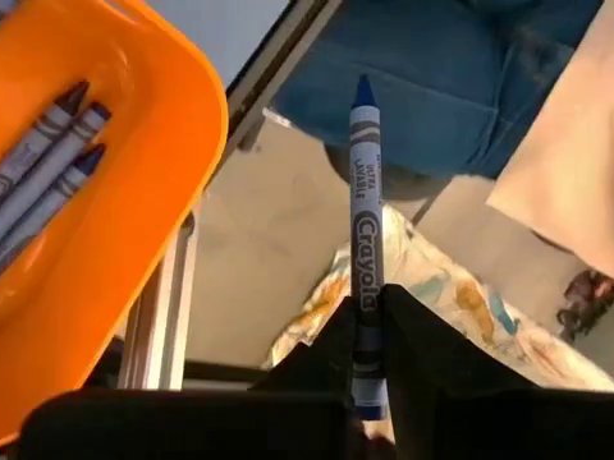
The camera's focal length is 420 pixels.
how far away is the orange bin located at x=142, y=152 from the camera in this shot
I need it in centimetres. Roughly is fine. Approximately 16 cm.
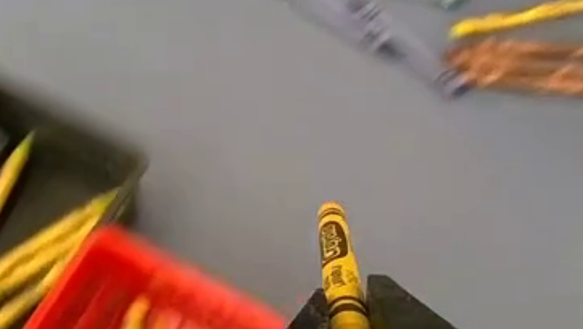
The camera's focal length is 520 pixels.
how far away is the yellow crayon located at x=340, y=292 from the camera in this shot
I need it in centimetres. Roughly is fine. Approximately 10 cm.
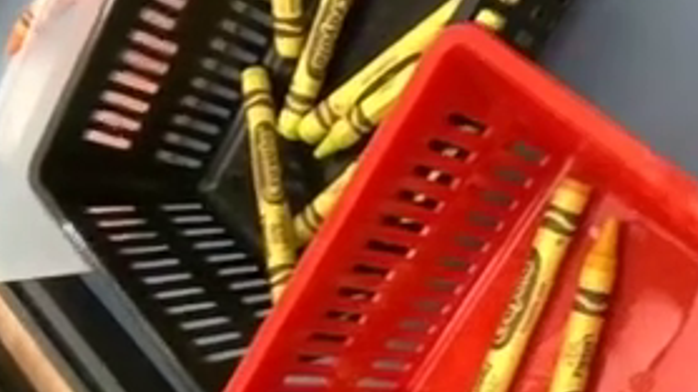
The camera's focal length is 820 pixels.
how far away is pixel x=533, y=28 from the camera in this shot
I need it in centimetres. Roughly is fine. Approximately 21 cm.
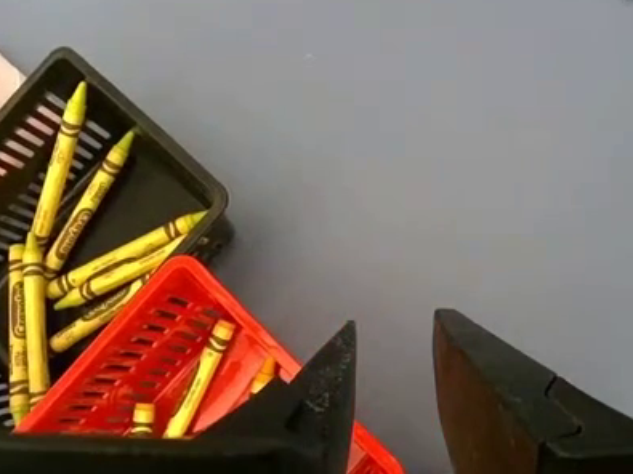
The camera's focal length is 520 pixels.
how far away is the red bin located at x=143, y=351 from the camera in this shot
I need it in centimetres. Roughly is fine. Approximately 21 cm.
